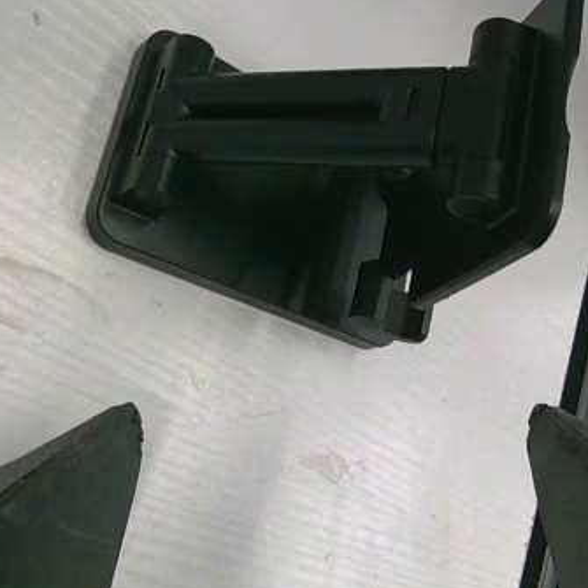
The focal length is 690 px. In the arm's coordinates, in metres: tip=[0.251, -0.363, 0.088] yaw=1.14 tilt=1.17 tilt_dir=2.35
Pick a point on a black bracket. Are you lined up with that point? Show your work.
Black bracket: pixel (339, 200)
Where the gripper would land, going straight down: (180, 430)
Offset right in the image ≈ 0.048 m
Offset up in the image ≈ 0.078 m
Image right, in the arm's axes = (cos(yaw), sin(yaw)) = (cos(1.14), sin(1.14)) = (0.418, 0.909)
Image up, in the arm's axes = (-sin(yaw), cos(yaw)) = (-0.909, 0.418)
Move = offset right · image right + offset up · image up = 0.048 · (0.418, 0.909) + 0.078 · (-0.909, 0.418) = (-0.051, 0.076) m
New position = tip + move = (0.251, -0.363) + (-0.051, 0.076) = (0.200, -0.287) m
Distance to move = √((-0.051)² + 0.076²) = 0.092 m
Lined up (within 0.02 m)? 0.092 ≥ 0.02, so no
